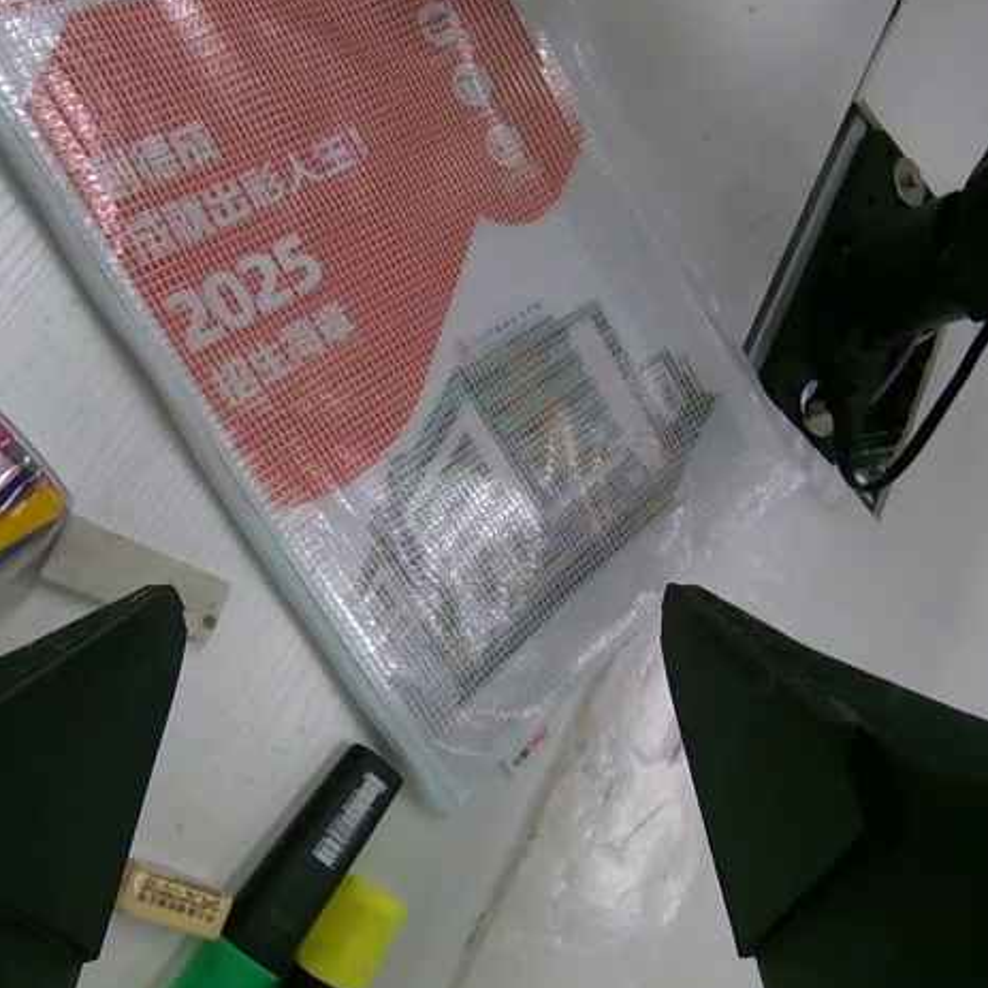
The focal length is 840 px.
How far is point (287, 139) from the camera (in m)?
0.30
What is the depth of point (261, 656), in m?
0.28
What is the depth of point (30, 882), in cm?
9.5
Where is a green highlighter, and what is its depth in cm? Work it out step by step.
Position in the image: (235, 974)
Edges: (254, 872), (316, 917)
Apparent size = sqrt((316 - 254)^2 + (917 - 872)^2) = 77 px
Physical size: about 2.5 cm
Depth = focal length * physical size / apparent size = 840 * 2.5 / 77 = 27.3 cm
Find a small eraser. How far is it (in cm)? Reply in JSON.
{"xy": [103, 564], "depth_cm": 25.0}
